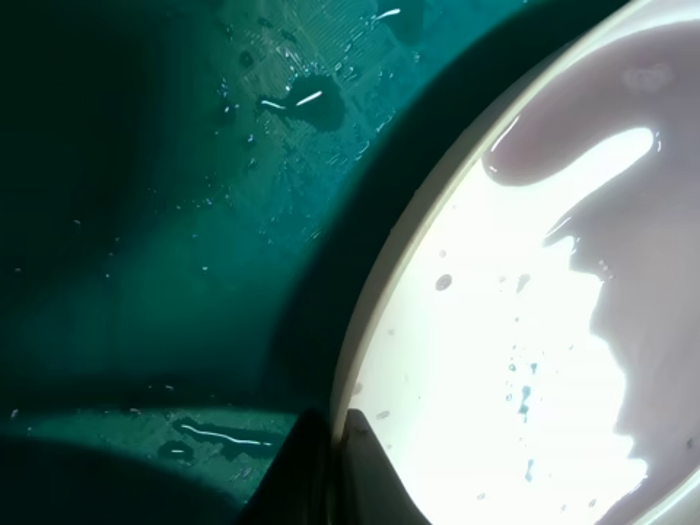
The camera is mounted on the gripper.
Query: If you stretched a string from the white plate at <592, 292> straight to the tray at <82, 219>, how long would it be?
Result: Approx. 0.11 metres.
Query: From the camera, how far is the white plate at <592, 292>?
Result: Approx. 0.12 metres.
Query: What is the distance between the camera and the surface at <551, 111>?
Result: Approx. 0.09 metres.
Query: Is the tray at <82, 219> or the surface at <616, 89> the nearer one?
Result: The tray at <82, 219>.
